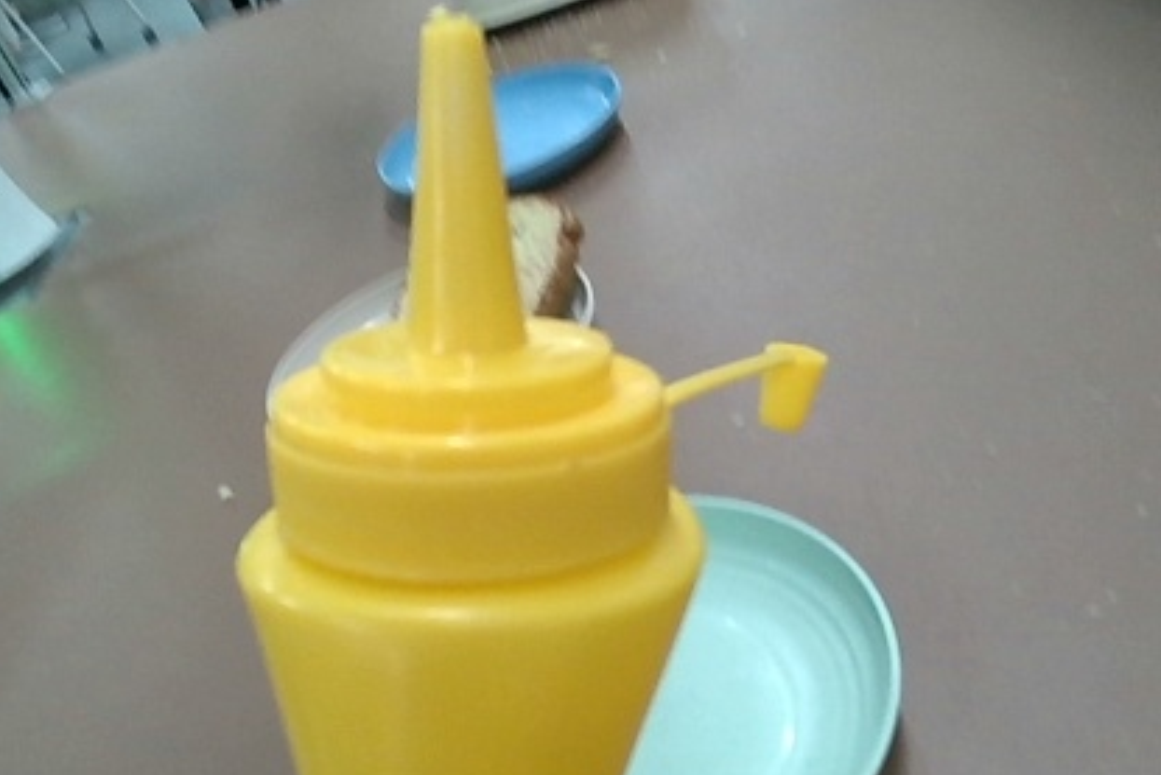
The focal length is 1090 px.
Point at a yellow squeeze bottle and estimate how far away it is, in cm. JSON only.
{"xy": [471, 563], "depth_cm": 8.7}
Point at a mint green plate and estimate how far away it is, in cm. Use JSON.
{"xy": [767, 731], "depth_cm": 38.9}
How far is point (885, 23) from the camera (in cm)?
83.7
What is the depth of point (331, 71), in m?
1.18
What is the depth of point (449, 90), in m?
0.09
